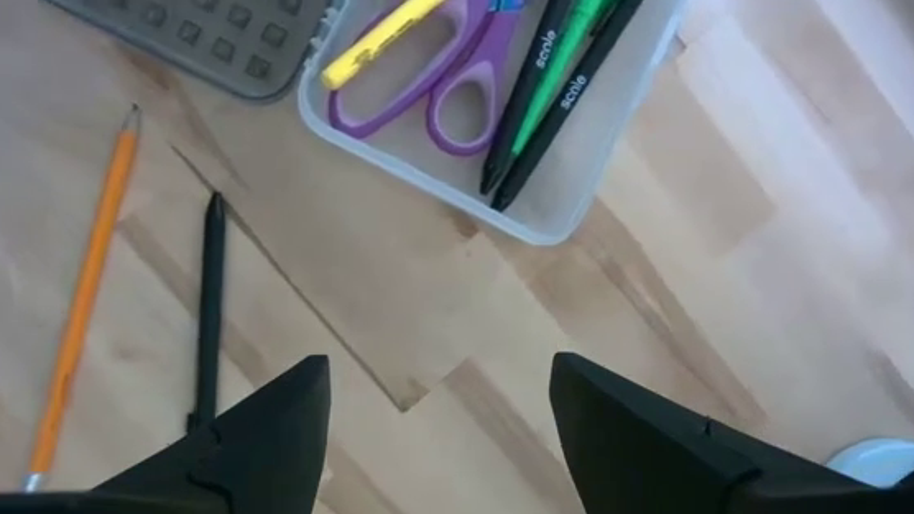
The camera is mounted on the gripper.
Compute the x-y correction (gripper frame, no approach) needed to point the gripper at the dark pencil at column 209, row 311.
Left 10.1 centimeters, down 3.9 centimeters
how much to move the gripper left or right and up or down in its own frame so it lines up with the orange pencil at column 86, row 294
Left 15.7 centimeters, down 3.0 centimeters
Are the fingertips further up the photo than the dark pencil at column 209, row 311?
No
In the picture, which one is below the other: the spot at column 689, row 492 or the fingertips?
The spot at column 689, row 492
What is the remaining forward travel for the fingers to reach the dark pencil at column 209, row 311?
13.4 centimeters
